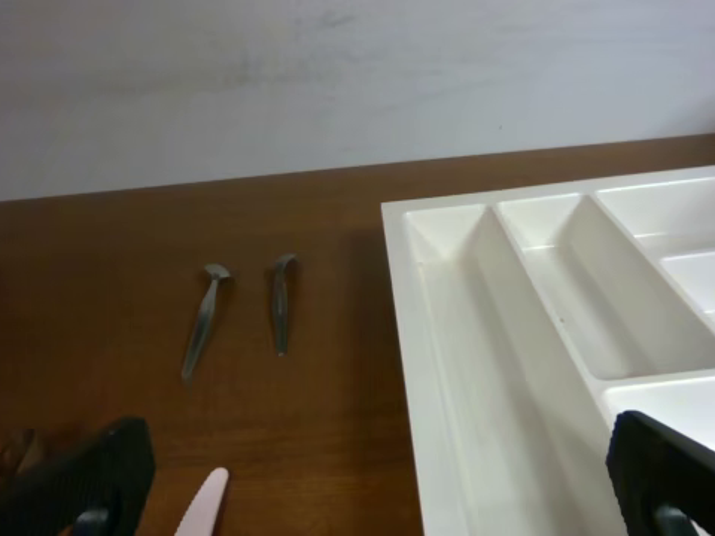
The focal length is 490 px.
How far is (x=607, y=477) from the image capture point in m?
0.223

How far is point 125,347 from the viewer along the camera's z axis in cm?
38.4

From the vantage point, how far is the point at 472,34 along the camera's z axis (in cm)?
52.7

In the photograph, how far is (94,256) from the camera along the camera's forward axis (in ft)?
1.660

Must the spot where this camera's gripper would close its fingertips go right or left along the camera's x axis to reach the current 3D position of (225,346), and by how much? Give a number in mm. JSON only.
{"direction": "left", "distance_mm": 103}

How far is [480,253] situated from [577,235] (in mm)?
83

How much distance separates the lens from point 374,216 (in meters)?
0.502

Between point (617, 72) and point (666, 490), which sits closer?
point (666, 490)

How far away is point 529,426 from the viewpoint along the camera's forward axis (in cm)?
28.3

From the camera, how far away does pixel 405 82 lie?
0.556m

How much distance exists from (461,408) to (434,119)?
386 millimetres

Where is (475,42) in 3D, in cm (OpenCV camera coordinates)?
(13.2, -25.2, 53.1)

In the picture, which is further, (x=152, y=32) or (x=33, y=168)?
(x=33, y=168)

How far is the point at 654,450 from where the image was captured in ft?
0.254

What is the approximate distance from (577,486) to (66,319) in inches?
16.13

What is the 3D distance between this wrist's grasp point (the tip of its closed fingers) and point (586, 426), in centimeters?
19.1

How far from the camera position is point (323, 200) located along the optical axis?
54.4 cm

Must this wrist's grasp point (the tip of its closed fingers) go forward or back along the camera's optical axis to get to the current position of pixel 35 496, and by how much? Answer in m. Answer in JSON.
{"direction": "back", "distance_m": 0.028}

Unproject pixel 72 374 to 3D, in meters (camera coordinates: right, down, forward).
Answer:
(-0.210, 0.079, 0.367)

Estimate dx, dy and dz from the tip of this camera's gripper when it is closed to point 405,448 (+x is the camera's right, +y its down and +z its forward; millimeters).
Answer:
(24, 71, 183)

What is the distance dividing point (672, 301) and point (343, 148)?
41.3cm

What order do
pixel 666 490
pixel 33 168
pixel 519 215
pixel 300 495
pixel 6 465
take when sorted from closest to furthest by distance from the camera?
pixel 666 490, pixel 300 495, pixel 6 465, pixel 519 215, pixel 33 168

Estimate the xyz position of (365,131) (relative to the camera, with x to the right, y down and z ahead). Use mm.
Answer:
(11, -165, 588)

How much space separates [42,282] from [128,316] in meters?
0.129

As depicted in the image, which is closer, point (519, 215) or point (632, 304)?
point (632, 304)

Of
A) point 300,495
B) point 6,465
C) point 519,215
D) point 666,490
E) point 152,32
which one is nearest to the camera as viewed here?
point 666,490

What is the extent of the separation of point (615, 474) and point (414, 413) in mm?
156
